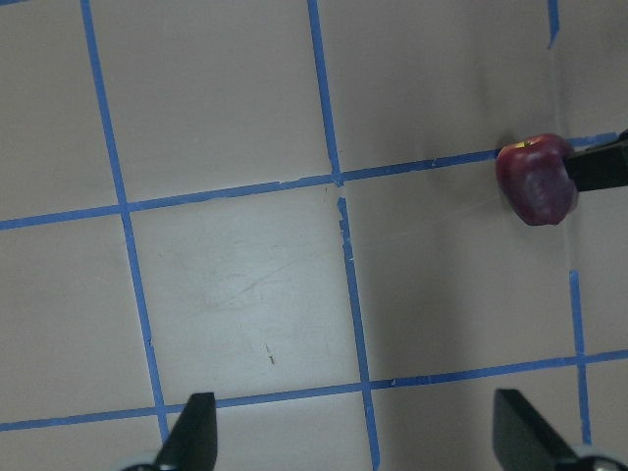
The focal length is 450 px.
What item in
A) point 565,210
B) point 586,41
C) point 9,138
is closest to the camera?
point 565,210

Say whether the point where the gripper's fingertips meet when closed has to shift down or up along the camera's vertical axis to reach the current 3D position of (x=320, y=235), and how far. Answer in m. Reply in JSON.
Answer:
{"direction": "up", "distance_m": 0.059}

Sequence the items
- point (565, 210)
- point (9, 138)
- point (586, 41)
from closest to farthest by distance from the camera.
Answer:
1. point (565, 210)
2. point (586, 41)
3. point (9, 138)

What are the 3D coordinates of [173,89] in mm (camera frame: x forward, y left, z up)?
(486, 153, 158)

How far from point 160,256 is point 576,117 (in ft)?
1.543

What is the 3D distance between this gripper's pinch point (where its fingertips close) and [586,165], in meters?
0.267

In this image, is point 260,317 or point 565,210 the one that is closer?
point 565,210

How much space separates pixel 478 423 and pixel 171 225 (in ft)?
1.351

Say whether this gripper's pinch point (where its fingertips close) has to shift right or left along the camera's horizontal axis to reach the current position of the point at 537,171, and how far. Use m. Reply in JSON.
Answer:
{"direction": "right", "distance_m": 0.191}

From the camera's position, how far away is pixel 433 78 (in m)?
0.475

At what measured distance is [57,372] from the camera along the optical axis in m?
0.529

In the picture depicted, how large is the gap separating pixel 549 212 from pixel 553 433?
14.10 inches

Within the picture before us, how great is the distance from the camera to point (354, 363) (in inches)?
20.27

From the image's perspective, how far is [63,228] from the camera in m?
0.509

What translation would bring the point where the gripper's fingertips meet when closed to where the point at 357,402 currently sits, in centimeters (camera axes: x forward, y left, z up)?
(36.0, -3.4, -13.2)

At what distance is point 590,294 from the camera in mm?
495

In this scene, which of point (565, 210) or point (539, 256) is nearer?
point (565, 210)

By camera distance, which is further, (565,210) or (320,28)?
(320,28)

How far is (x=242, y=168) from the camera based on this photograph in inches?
19.45

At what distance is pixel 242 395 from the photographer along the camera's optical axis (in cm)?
52.5

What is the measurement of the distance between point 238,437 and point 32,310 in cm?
27.9

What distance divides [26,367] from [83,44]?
0.372 m

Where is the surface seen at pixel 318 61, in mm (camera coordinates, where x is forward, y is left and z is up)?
(478, -2, 185)

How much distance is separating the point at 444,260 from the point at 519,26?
253 millimetres

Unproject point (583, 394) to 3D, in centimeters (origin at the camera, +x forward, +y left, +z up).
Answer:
(50.8, -29.8, -17.6)

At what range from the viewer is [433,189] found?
489 millimetres

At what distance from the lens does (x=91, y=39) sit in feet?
1.584
